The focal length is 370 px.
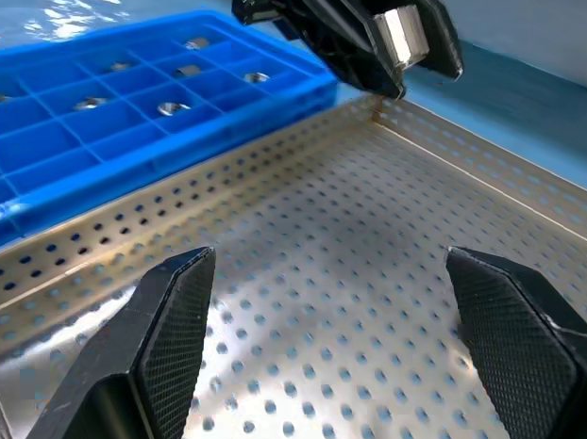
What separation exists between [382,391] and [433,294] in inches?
3.26

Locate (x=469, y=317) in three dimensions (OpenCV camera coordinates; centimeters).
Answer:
(4.3, 2.4, 9.1)

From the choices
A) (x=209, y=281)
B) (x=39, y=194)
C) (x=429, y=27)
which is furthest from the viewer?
(x=39, y=194)

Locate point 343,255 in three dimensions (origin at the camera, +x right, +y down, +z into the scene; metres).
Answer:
(0.038, 0.028, 0.281)

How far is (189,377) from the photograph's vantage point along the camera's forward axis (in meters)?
0.078

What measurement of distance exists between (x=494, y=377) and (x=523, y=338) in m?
0.015

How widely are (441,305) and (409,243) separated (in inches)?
2.24

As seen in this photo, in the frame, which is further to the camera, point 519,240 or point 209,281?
point 519,240

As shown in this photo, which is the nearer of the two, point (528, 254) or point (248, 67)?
point (528, 254)

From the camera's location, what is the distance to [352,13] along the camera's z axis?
0.482ft

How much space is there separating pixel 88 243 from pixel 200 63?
0.264 m

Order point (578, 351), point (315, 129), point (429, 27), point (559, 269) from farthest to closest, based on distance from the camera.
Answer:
point (315, 129) > point (559, 269) > point (429, 27) > point (578, 351)

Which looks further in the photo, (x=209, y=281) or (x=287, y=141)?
(x=287, y=141)

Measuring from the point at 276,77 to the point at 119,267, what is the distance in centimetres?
25.3

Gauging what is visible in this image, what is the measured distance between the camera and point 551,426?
6.3 cm

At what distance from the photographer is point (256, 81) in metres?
0.416

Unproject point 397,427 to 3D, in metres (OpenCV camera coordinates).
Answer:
(0.057, 0.113, 0.201)

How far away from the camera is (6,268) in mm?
213

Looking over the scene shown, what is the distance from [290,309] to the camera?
0.245 metres

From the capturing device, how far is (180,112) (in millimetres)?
327

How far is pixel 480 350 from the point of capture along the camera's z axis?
0.085 meters

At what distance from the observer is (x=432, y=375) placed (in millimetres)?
223

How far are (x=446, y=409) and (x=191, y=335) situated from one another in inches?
7.44
